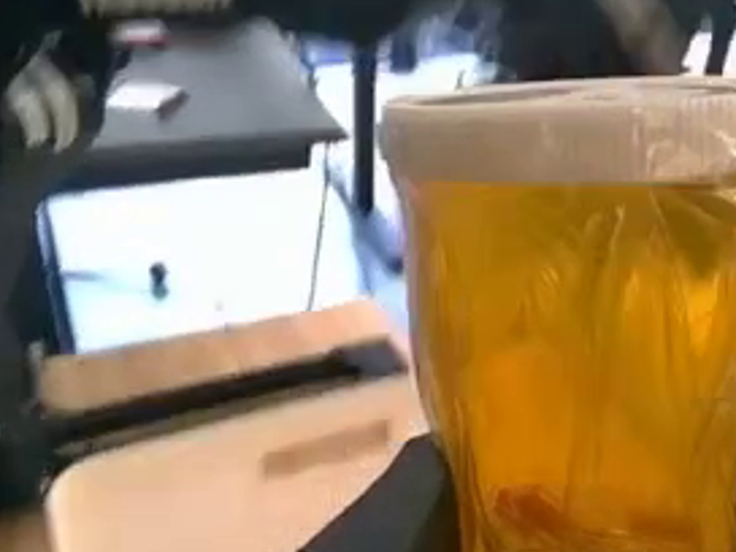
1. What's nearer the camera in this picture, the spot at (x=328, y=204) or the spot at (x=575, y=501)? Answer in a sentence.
Of the spot at (x=575, y=501) and the spot at (x=328, y=204), the one nearer the lens is the spot at (x=575, y=501).
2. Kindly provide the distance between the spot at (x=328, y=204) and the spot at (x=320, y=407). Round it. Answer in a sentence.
Measured in 3D, the distance from the spot at (x=328, y=204) to the spot at (x=320, y=407) is 261 cm.
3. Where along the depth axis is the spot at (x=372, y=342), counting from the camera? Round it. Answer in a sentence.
Looking through the camera, the spot at (x=372, y=342) is about 94 cm away.
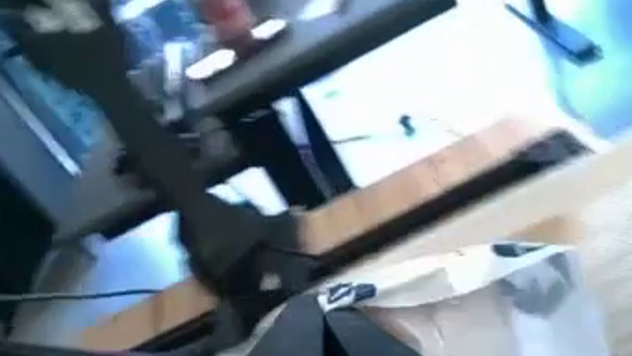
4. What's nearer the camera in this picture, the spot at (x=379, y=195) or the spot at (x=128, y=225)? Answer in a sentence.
Of the spot at (x=128, y=225) and the spot at (x=379, y=195), the one nearer the lens is the spot at (x=379, y=195).
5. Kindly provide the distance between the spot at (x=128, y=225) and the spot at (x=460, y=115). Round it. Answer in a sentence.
Measured in 3D, the distance from the spot at (x=128, y=225) to the spot at (x=460, y=115) is 171 cm.
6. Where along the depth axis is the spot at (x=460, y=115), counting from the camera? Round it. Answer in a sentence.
Looking through the camera, the spot at (x=460, y=115) is about 244 cm away.
